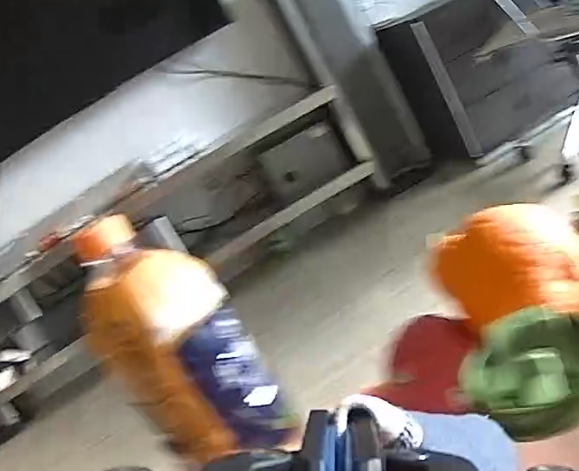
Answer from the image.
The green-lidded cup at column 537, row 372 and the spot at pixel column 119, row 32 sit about 7.4 ft from each other.
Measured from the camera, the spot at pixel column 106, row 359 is 1.2 ft away.
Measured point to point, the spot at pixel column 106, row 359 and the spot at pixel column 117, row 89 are 7.0 ft apart.
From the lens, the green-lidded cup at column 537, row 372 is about 1.0 ft away.
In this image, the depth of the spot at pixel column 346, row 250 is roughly 7.2 ft.
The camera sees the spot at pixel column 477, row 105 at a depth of 7.2 ft.
